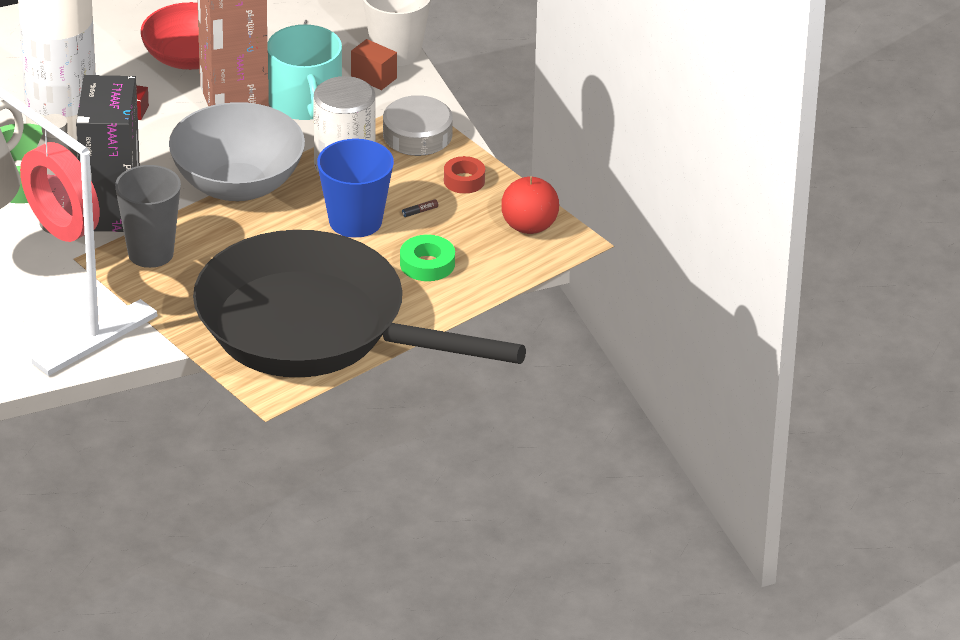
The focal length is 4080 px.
Query: What distance separates the mug at (301, 67) from the camera?
Result: approximately 16.3 ft
Query: Quick question, how long is the cup at (355, 185)?
Result: approximately 0.4 ft
Query: Guess how far the box at (108, 138) is from the lens.
Result: approximately 15.6 ft
Query: Wider than 0.67 ft? I mean the mug at (301, 67). Answer yes or no.
Result: no
Query: Determine whether the cup at (355, 185) is narrower than 0.47 ft. Answer yes or no.
Result: yes
